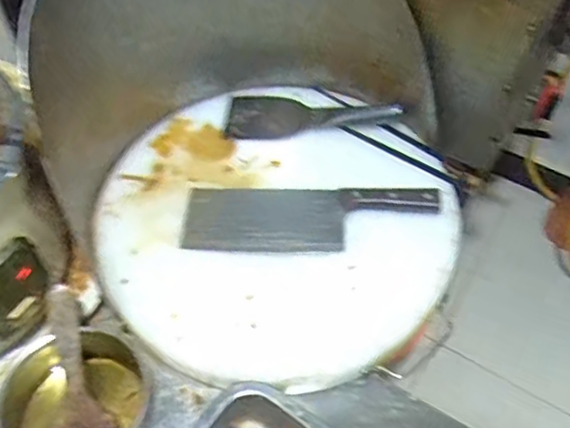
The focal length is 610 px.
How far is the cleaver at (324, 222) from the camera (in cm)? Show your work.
Endpoints: (186, 210), (439, 210)
Actual size ≈ 28.8 cm
Size in pixels = 439 − 186 = 253 px
Distance = focal length × actual size ÷ size in pixels = 610 × 28.8 ÷ 253 = 69.4 cm
